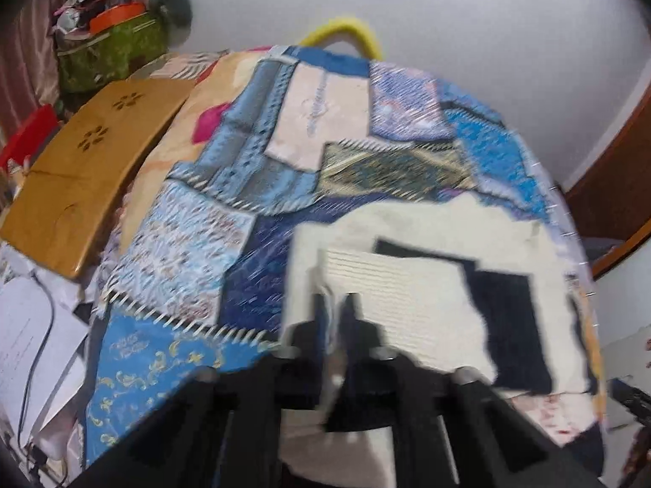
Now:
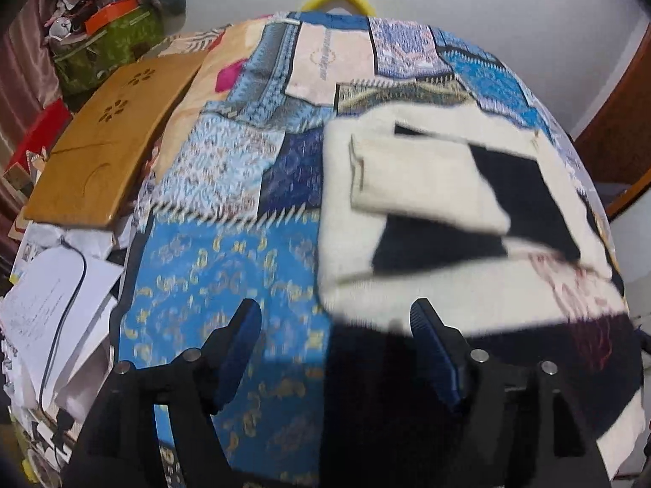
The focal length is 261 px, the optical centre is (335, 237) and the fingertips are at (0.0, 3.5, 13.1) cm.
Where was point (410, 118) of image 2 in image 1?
[396, 226]
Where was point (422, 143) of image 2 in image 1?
[406, 266]
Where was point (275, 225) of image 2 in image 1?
[232, 342]
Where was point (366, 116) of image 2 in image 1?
[343, 219]
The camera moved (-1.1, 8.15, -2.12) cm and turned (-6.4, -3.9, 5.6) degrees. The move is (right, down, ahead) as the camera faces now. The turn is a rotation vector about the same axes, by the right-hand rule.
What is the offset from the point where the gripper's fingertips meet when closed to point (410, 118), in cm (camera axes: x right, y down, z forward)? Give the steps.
Same point in image 1: (396, 226)
Lens distortion: too large to triangulate
Depth by eye ~ 24.5 cm
Right of the camera ~ 7.9 cm
Down from the camera ~ -12.4 cm
From the fingertips = (right, down, depth) - fingertips = (7.9, -12.4, 24.5) - (0.0, 3.5, 13.1) = (7.9, -15.9, 11.4) cm
Between the fingers? no
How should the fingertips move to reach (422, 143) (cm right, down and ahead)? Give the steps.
Same point in image 1: (406, 266)
Lens distortion: too large to triangulate
Depth by eye ~ 21.0 cm
Right of the camera ~ 7.7 cm
Down from the camera ~ -8.3 cm
From the fingertips = (right, down, depth) - fingertips = (7.7, -8.3, 21.0) - (0.0, 3.5, 13.1) = (7.7, -11.8, 7.9) cm
Between the fingers? no
